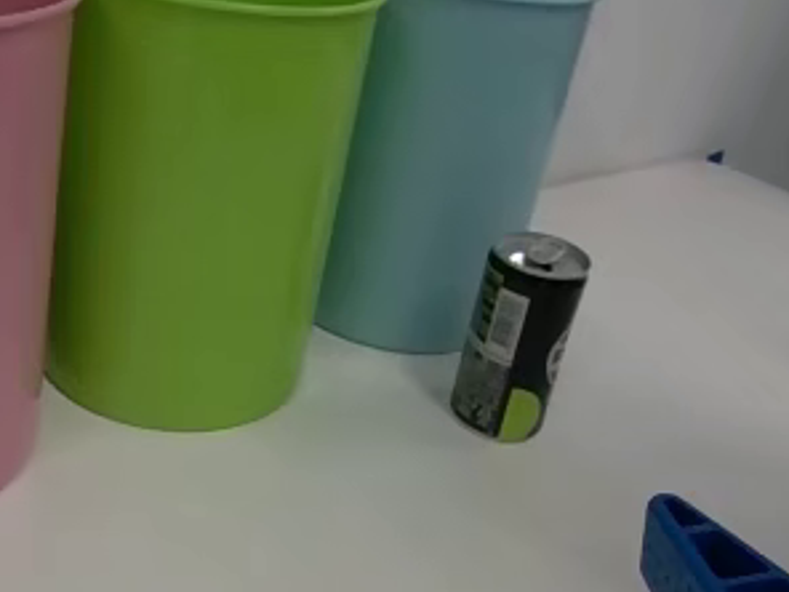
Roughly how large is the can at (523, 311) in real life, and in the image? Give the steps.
Real span ≈ 10.8 cm
Edge pixels: (487, 432), (547, 236)
Span in the image = sqrt((547 - 487)^2 + (432 - 236)^2) = 205 px
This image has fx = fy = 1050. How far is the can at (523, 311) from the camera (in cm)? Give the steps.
Distance = focal length * real span / span in the image = 1050 * 10.8 / 205 = 55.3 cm
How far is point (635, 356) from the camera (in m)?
0.656
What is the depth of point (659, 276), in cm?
77.3
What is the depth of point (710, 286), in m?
0.768
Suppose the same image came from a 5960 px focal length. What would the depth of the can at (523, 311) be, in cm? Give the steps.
Distance = focal length * real span / span in the image = 5960 * 10.8 / 205 = 314.0 cm
